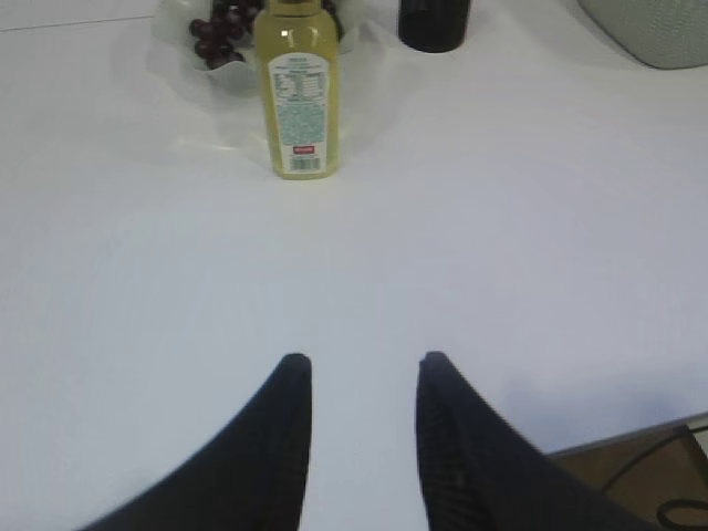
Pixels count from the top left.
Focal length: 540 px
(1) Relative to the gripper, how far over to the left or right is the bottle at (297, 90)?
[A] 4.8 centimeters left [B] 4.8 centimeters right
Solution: A
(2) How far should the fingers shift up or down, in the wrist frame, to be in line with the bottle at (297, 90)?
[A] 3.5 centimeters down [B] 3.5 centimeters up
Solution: B
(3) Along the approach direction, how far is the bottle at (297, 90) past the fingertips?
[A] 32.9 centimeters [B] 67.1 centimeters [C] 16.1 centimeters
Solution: A
